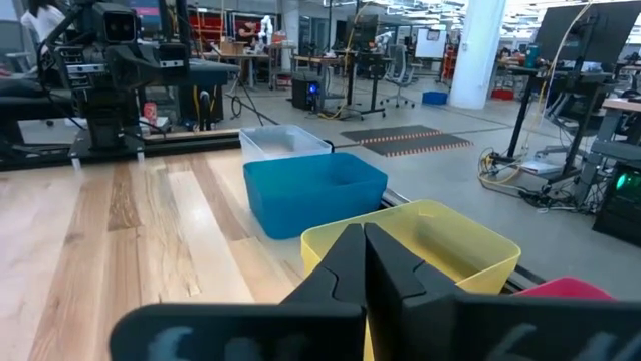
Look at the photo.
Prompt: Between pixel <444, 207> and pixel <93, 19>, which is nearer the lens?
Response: pixel <444, 207>

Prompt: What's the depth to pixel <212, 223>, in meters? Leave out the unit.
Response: 0.45

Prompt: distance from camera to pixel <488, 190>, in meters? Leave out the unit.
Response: 2.37

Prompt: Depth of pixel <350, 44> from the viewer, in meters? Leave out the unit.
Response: 3.94

